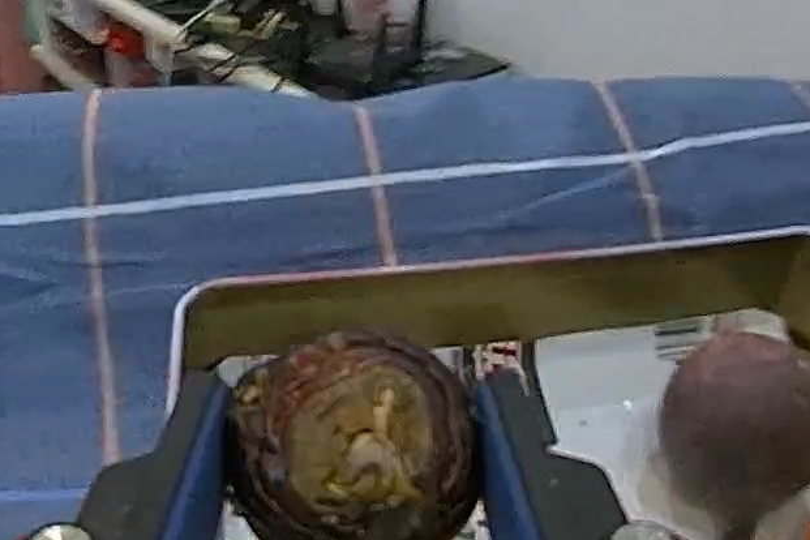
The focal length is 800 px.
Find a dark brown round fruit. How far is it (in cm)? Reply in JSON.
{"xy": [355, 475], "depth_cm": 10.0}
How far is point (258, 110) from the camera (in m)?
0.263
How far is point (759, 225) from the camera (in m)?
0.253
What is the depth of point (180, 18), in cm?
154.0
